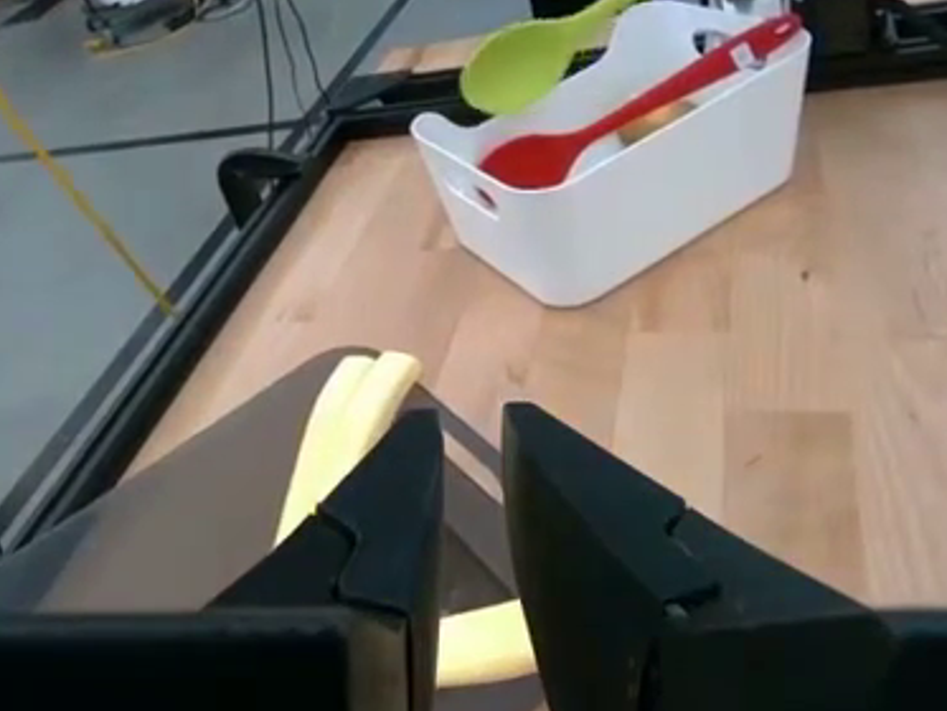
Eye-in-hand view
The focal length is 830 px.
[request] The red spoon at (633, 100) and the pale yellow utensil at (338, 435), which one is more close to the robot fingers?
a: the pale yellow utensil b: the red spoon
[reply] a: the pale yellow utensil
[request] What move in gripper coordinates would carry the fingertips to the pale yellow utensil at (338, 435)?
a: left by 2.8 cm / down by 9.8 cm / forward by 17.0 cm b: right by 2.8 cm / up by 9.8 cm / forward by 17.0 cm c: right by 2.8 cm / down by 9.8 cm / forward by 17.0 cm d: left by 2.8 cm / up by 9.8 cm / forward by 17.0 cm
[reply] a: left by 2.8 cm / down by 9.8 cm / forward by 17.0 cm
